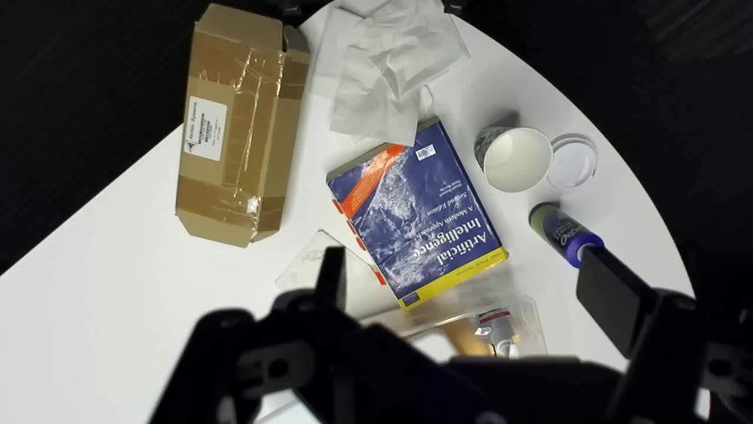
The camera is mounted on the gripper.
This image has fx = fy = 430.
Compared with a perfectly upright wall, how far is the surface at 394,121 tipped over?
66°

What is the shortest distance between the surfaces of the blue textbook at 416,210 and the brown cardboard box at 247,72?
6 cm

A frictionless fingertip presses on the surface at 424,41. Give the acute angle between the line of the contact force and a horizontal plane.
86°

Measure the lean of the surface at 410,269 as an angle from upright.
87°

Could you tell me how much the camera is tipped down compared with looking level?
71°

